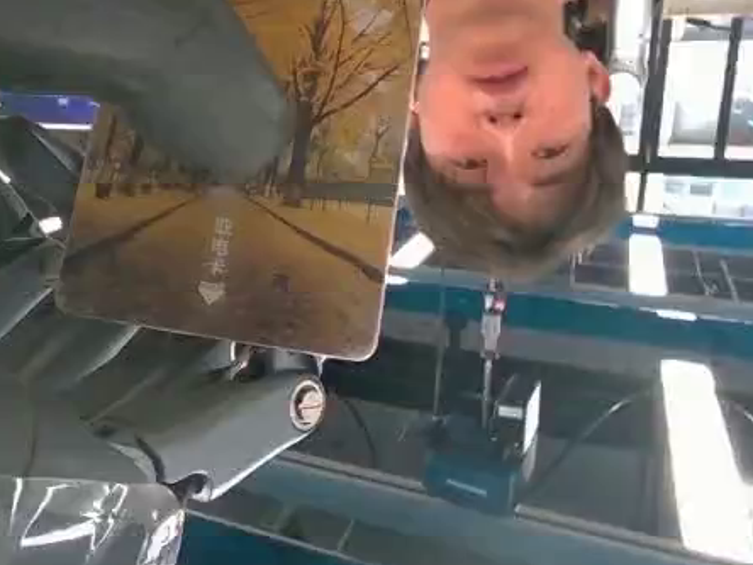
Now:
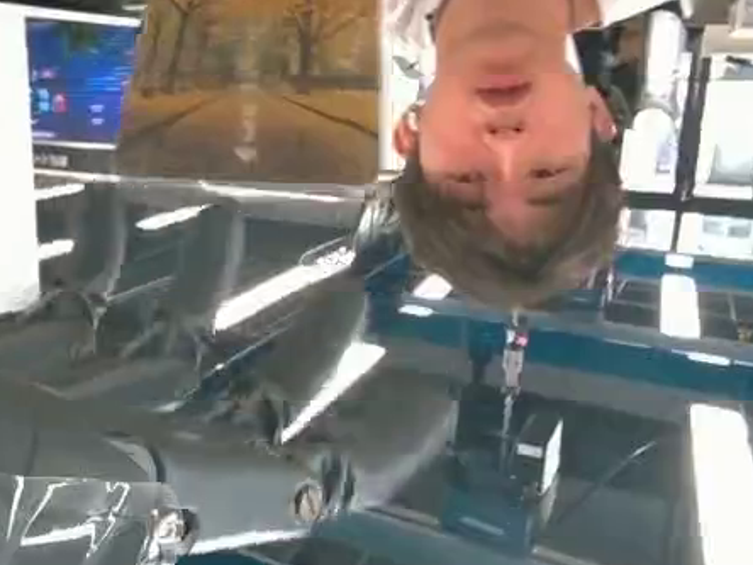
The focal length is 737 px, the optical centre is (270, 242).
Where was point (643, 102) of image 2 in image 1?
[612, 67]
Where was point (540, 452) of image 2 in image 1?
[520, 413]
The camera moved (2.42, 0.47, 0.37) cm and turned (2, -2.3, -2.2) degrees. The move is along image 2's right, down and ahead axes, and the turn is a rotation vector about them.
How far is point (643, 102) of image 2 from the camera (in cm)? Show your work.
Same point in image 1: (612, 67)
Lens distortion: small
With the camera's turn undone = (612, 67) rotated by (-2, 2.3, 2.2) degrees = (652, 105)
Shift in x = 652 − 643 = 9 px, too small to triangulate
Estimated depth ≈ 174.8 cm
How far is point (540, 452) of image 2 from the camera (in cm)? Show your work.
Same point in image 1: (520, 413)
Lens distortion: small
With the camera's turn undone = (520, 413) rotated by (-2, 2.3, 2.2) degrees = (548, 453)
Shift in x = 548 − 540 = 8 px, too small to triangulate
Estimated depth ≈ 193.0 cm
